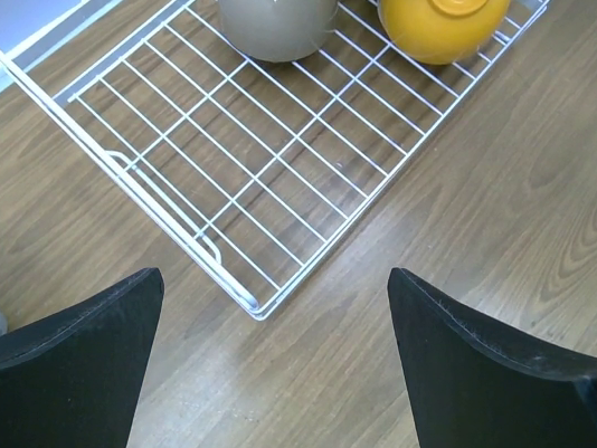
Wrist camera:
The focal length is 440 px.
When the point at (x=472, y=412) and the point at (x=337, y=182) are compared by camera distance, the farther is the point at (x=337, y=182).
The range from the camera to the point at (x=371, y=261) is 397 mm.
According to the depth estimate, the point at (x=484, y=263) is 401 mm from the camera.
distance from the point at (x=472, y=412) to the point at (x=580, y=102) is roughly 480 mm
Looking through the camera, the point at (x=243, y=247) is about 395 mm away.
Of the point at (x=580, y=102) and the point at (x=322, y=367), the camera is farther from the point at (x=580, y=102).
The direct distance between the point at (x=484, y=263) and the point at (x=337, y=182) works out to 154 mm.
